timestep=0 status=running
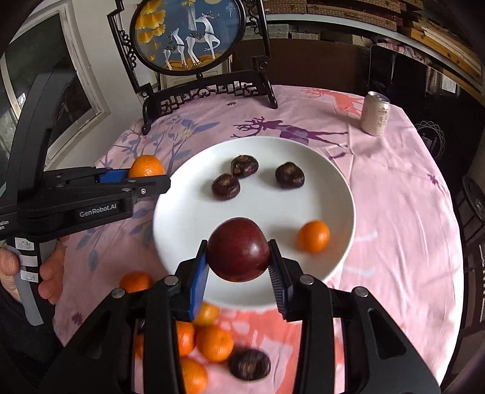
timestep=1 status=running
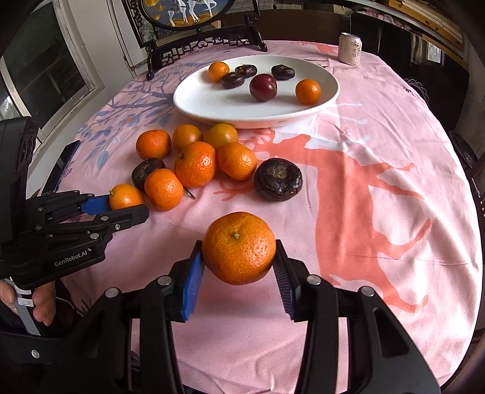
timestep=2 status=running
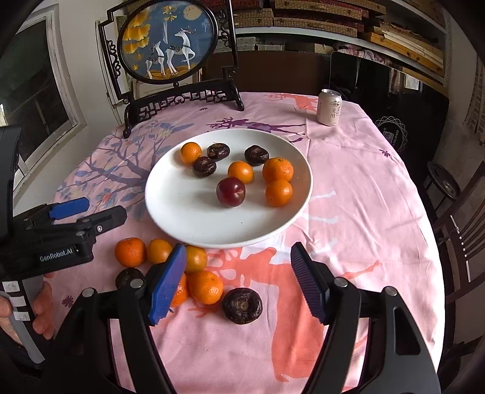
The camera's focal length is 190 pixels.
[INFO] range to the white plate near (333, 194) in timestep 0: 8.7 in
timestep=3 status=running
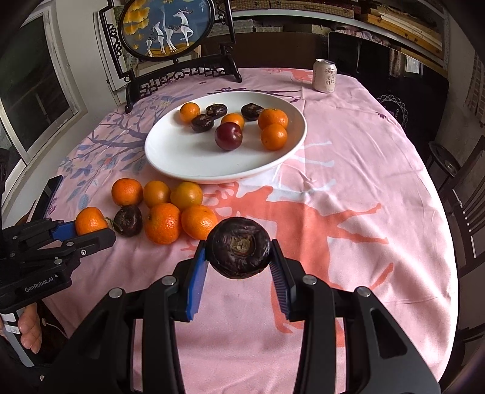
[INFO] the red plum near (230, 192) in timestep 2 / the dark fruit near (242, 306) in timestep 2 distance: 5.5 in
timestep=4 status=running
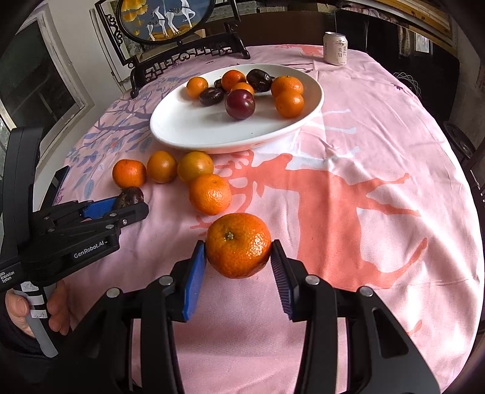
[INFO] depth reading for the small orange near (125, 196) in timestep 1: 5.8 in
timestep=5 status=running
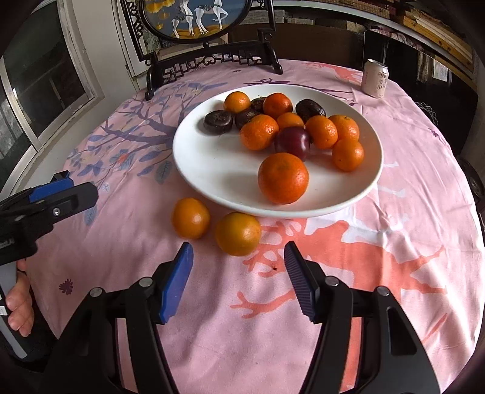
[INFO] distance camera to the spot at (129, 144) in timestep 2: 17.9 in
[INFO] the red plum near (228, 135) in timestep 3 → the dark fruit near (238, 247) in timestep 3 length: 6.9 in
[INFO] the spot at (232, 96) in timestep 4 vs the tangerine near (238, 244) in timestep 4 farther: the spot at (232, 96) in timestep 4
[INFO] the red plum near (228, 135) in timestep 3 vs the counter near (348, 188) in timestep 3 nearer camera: the counter
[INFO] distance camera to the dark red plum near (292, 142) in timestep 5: 6.8 in
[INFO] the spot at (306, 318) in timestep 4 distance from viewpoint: 2.4 in
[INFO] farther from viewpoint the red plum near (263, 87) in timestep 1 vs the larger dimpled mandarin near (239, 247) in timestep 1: the red plum
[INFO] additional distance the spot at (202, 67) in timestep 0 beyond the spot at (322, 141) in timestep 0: 3.5 in
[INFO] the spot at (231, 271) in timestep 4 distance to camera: 4.1 in
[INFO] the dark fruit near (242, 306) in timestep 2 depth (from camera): 6.4 in
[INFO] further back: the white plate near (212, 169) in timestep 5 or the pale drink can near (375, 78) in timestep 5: the pale drink can
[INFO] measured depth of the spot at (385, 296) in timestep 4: 3.7 in
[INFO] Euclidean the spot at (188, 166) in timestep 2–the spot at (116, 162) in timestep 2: 9.2 in
